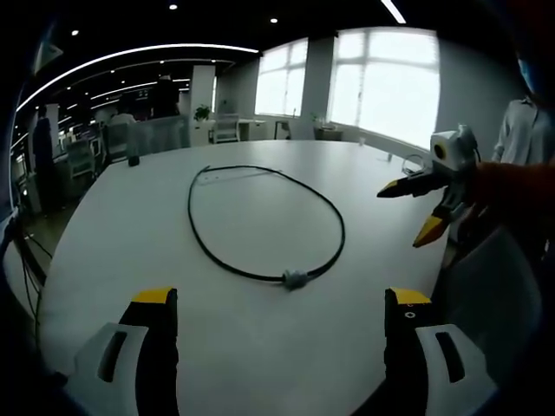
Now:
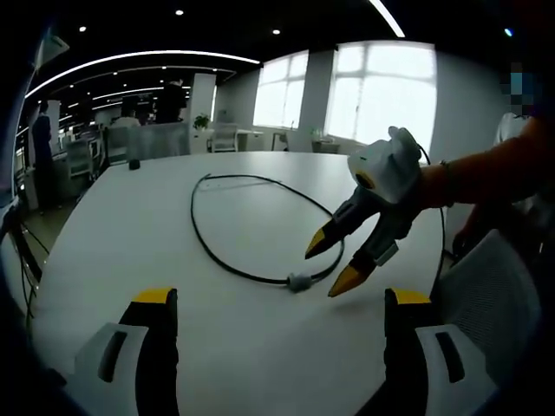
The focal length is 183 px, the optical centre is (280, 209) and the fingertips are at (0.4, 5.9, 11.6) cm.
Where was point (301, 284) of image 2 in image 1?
[297, 281]
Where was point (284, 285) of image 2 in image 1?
[279, 282]
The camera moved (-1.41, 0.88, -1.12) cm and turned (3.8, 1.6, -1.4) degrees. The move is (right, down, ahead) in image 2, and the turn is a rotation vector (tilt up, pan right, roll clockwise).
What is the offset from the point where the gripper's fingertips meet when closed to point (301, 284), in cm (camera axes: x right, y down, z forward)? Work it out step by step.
Match in image 1: (297, 281)
Lens distortion: too large to triangulate
Estimated depth: about 23.5 cm
Right of the camera: about 2.9 cm
Down from the camera: about 10.2 cm
From the fingertips = (right, down, depth) - fingertips = (2.9, 10.2, 23.5) - (0.4, 5.9, 11.6) = (2.5, 4.3, 11.9) cm
Is that point where the fingertips would close? no
